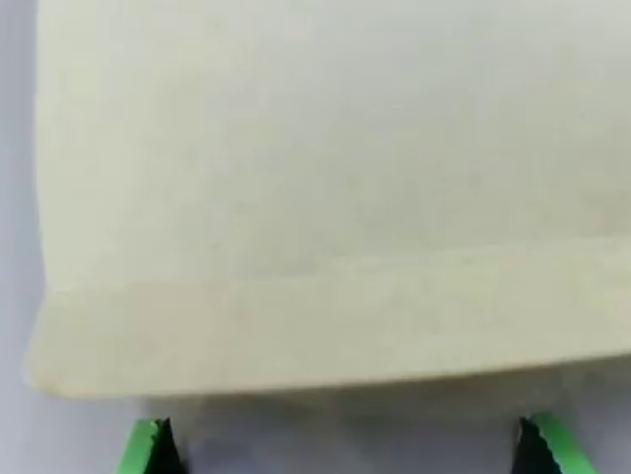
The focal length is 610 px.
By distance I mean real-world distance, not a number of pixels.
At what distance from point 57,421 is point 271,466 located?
6.4 centimetres

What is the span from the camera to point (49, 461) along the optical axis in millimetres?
155

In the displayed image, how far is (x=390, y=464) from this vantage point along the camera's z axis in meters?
0.143

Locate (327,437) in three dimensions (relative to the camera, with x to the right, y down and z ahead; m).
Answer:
(0.003, 0.050, 0.146)

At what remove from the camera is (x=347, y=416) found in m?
0.147

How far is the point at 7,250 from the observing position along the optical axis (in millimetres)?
171

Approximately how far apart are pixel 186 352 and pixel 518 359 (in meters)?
0.058

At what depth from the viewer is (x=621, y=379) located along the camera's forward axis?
5.48 inches

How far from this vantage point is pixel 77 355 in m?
0.109

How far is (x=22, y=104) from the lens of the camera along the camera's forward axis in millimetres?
182

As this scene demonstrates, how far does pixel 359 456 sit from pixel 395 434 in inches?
0.42

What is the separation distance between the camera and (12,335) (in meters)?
0.164

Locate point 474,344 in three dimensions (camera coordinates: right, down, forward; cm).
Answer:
(2.7, 1.8, 9.9)

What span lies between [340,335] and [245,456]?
0.062 m

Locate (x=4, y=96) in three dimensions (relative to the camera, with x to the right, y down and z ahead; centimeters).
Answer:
(-10.5, -4.8, 18.4)

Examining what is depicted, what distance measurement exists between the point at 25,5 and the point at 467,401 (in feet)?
0.639

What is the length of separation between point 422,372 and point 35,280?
0.123m

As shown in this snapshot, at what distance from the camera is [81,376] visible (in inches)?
4.13
